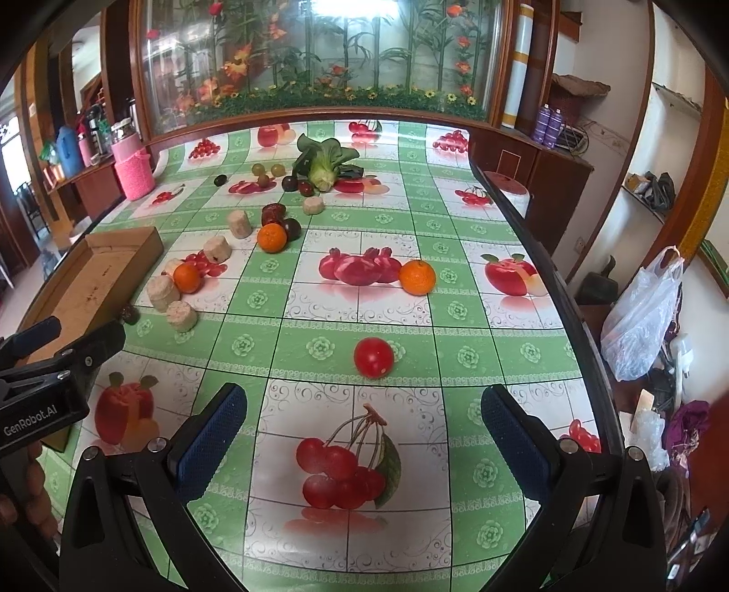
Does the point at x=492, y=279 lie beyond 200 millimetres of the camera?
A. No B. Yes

B.

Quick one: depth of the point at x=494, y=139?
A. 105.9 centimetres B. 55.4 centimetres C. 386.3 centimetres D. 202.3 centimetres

A.

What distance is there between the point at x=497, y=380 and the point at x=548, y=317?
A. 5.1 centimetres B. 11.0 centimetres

B.

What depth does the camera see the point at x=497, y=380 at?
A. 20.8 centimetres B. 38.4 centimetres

A.

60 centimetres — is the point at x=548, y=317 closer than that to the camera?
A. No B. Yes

B.

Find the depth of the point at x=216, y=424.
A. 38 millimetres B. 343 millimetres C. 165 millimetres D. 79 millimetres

D.

